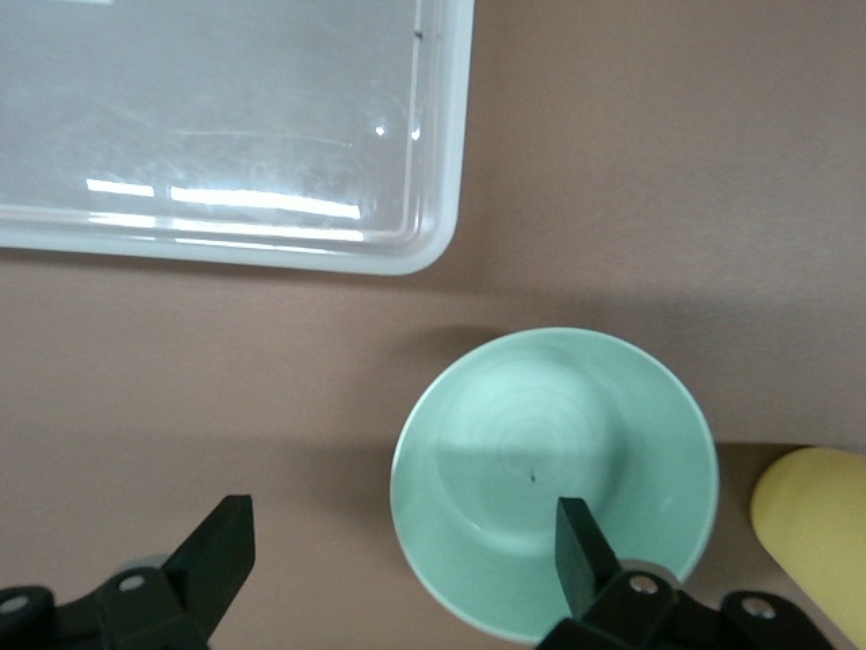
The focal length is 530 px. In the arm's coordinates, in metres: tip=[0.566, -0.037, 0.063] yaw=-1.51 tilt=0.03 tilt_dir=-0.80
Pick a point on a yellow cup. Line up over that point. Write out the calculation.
Yellow cup: at (819, 535)
Spot straight below the gripper: (408, 486)
Gap right in the picture: about 0.158 m
Gap up in the picture: about -0.023 m
Picture right, in the arm's axes = (cos(yaw), sin(yaw)) = (cos(-1.51), sin(-1.51)) = (0.061, -0.998)
Picture up, in the arm's axes = (-sin(yaw), cos(yaw)) = (0.998, 0.061)
Move = gap right * picture right + gap up * picture up = 0.158 * (0.061, -0.998) + (-0.023) * (0.998, 0.061) = (-0.013, -0.159) m
Target = tip + move = (0.566, -0.037) + (-0.013, -0.159) = (0.553, -0.196) m
Distance to move = sqrt((-0.013)^2 + (-0.159)^2) = 0.160 m
Lined up to begin with (within 0.02 m)? 0.160 >= 0.02, so no
